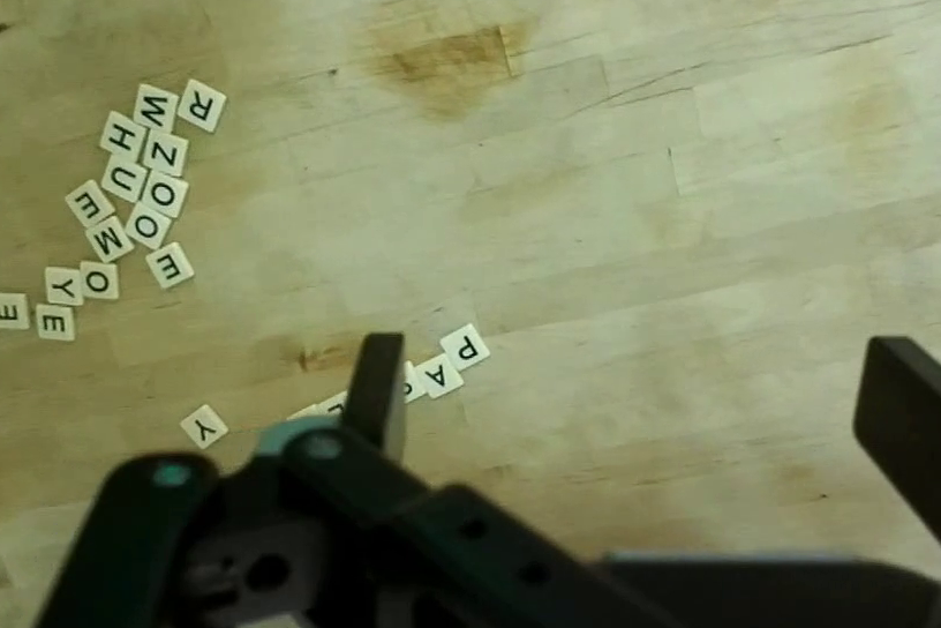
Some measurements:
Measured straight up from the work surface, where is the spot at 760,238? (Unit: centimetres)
0.0 cm
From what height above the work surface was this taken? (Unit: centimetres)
38.3 cm
